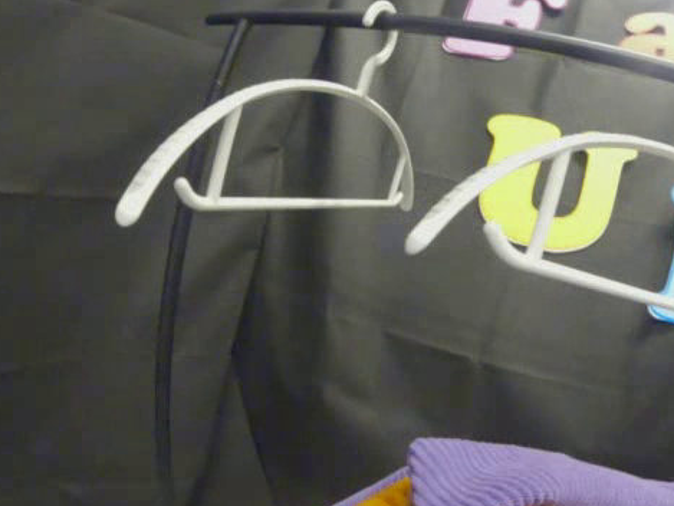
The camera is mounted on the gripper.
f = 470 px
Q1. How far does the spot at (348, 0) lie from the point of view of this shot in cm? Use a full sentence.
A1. The z-distance from the camera to the spot at (348, 0) is 105.5 centimeters.

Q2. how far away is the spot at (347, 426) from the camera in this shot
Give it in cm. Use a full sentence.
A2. Along the camera's viewing axis, the spot at (347, 426) is 90.5 centimeters out.

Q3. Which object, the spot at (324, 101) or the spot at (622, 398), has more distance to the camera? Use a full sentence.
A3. Of the spot at (324, 101) and the spot at (622, 398), the one with the larger depth is the spot at (324, 101).

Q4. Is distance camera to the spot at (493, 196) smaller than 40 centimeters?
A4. no

